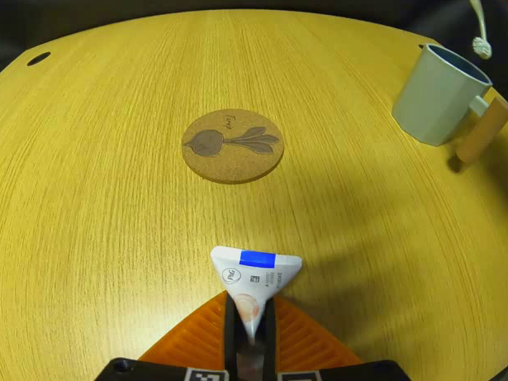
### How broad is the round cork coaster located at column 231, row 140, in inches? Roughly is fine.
~3 in

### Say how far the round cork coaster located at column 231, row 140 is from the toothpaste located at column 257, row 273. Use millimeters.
~126 mm

